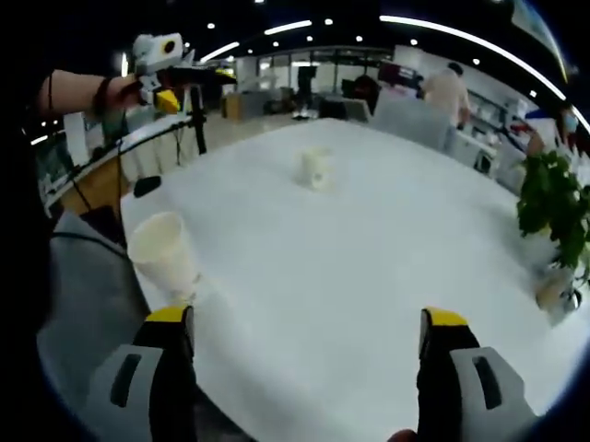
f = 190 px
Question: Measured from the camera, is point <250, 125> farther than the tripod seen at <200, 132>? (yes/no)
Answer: Yes

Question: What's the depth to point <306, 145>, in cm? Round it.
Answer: 66 cm

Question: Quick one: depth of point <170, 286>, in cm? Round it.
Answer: 17 cm

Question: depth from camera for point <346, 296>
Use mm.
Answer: 235 mm

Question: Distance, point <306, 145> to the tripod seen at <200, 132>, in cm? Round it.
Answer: 46 cm

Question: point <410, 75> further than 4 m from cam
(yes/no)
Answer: No

